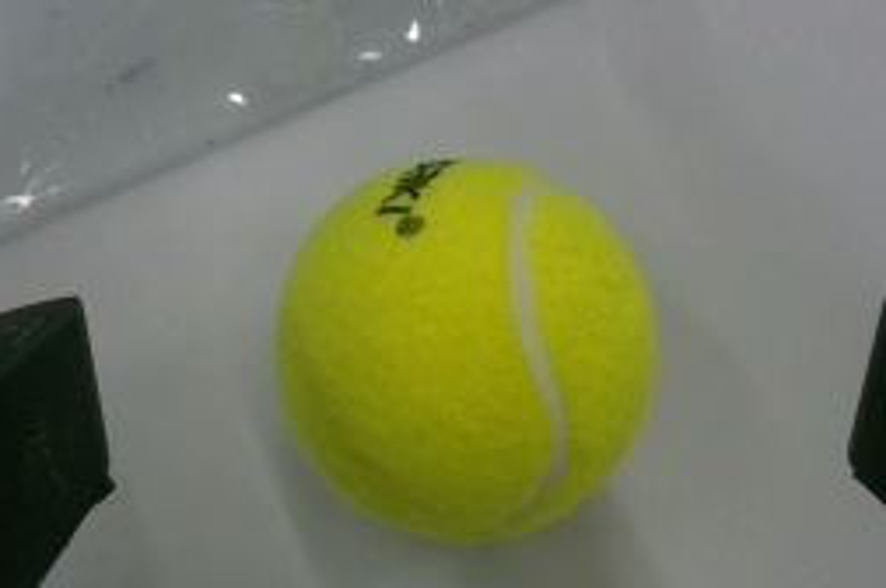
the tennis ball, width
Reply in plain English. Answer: The tennis ball measures 6.1 cm across.
